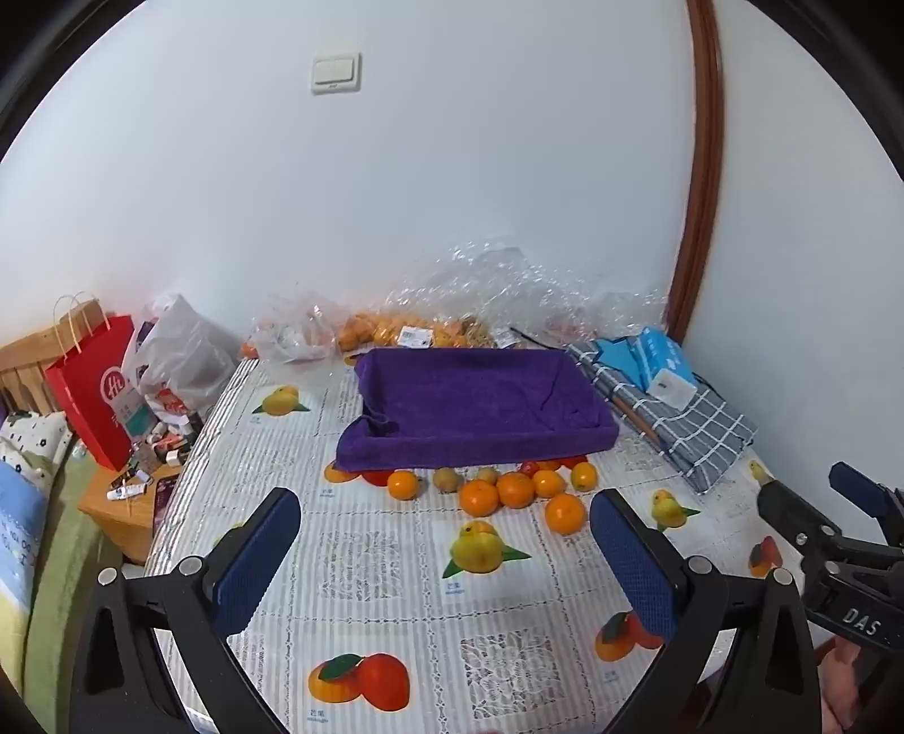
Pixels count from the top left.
**Question:** The orange seen at x=478, y=498 width? Answer in cm. Tell me briefly.
**Answer:** The orange seen at x=478, y=498 is approximately 4.1cm in width.

**Question:** At what distance from the camera does the orange seen at x=478, y=498 appear? Answer in cm. Tell me briefly.
**Answer:** From where the picture was taken, the orange seen at x=478, y=498 is about 33.7cm away.

**Question:** Checking: how far is the purple towel from my camera right now? Answer in cm. Tell me briefly.
**Answer:** From the viewpoint of this photo, the purple towel is 48.4cm away.

